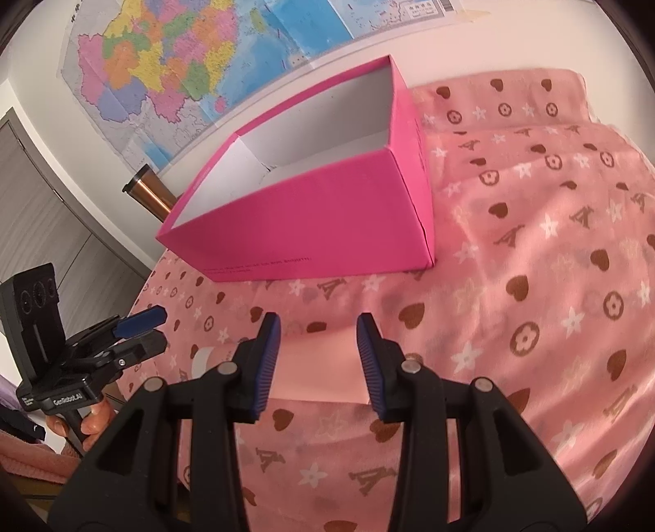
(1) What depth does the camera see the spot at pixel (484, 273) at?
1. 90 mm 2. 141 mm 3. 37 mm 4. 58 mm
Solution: 2
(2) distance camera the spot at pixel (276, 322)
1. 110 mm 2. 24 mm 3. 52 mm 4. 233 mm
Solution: 1
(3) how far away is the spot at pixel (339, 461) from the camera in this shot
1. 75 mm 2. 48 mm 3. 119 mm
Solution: 3
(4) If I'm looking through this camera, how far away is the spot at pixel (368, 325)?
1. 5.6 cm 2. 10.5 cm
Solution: 2
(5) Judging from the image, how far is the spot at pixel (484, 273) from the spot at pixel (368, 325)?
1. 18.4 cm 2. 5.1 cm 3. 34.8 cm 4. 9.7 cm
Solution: 4
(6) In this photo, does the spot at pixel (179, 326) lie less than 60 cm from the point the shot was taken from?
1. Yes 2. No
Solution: 1
